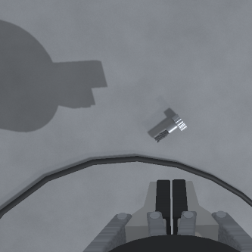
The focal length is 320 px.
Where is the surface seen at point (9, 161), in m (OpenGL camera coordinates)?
(-0.097, -0.030, -0.286)

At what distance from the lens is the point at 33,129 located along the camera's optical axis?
0.281 m

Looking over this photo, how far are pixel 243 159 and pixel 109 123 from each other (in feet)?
0.404

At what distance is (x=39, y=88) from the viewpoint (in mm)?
277

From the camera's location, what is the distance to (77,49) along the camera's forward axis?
271 mm

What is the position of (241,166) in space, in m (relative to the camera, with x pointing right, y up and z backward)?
(0.104, -0.037, -0.277)

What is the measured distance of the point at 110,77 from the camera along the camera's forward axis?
0.895 ft

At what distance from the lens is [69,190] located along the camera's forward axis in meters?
0.287

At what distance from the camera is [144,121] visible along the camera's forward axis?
276 mm

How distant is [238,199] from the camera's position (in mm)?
281

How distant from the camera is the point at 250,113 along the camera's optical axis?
27.1cm

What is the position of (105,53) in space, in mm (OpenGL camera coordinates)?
(-17, 61, -270)

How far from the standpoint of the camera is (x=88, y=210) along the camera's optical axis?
288mm
